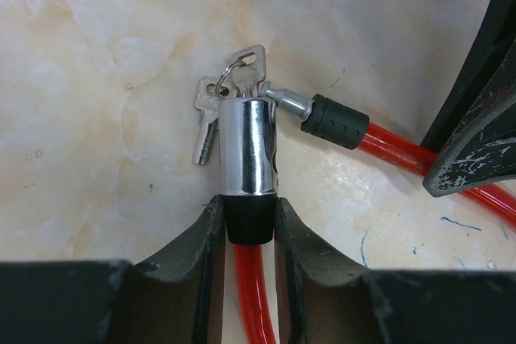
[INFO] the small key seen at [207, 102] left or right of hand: left
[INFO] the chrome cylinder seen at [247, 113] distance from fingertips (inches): 1.7
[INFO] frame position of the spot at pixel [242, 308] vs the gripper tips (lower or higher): lower
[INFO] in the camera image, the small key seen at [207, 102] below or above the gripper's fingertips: above
